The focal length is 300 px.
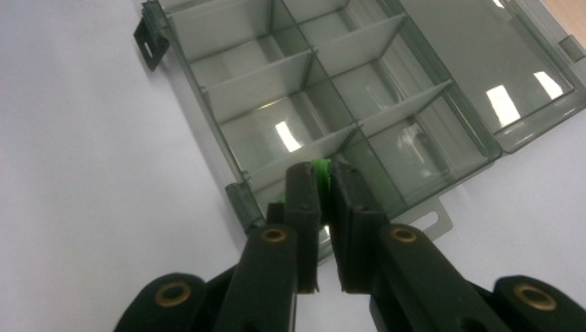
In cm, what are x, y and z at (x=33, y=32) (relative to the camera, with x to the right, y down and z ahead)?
(-16.5, -8.5, 19.0)

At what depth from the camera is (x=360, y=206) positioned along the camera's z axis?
0.230 ft

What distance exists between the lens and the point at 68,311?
0.150 metres

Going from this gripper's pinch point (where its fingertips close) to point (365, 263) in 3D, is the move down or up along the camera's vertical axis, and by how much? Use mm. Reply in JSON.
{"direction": "down", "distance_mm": 17}

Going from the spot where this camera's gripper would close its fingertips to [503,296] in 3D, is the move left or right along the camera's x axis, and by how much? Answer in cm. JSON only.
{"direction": "right", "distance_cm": 2.9}

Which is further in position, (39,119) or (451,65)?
(451,65)

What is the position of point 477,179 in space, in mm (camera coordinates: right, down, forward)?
(123, 9, 198)

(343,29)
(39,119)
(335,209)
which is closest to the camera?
(335,209)

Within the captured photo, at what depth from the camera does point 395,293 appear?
0.058 m

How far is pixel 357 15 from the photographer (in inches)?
8.68

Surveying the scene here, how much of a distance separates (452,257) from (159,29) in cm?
21.6

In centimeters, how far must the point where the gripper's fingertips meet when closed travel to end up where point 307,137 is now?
8.2

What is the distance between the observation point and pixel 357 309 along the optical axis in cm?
16.7

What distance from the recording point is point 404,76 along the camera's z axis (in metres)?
0.211

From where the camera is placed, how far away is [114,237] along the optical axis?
0.162 m

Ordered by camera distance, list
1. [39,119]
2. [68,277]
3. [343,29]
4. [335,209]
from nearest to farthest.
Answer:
[335,209] < [68,277] < [39,119] < [343,29]

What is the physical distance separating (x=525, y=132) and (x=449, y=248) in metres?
0.101

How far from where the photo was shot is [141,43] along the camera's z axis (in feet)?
0.602

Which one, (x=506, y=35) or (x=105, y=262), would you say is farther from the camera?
(x=506, y=35)

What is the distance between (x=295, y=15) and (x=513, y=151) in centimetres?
17.7

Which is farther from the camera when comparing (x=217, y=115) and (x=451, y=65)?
(x=451, y=65)

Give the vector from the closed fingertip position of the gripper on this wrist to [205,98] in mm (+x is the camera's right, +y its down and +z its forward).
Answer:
(-51, -39, 34)

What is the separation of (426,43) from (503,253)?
138mm

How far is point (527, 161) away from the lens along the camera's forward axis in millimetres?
206

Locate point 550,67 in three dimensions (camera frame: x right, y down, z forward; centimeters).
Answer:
(19.5, -7.5, 22.5)

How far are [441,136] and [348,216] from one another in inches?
6.35

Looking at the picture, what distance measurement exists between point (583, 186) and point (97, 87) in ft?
1.080
